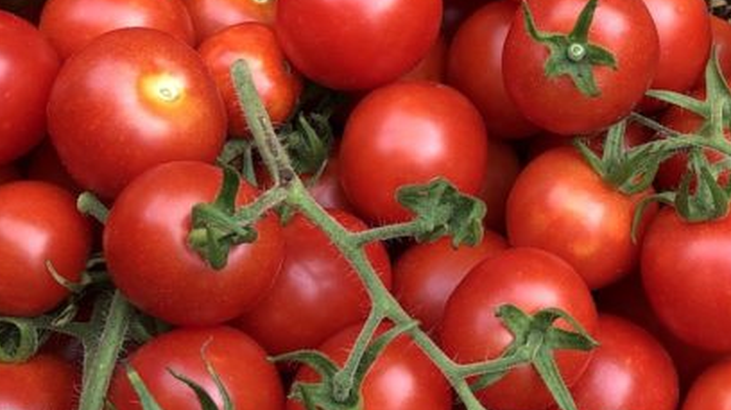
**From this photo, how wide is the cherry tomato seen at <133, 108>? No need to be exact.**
0.03 metres

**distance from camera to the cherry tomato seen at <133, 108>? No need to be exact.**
0.35 metres

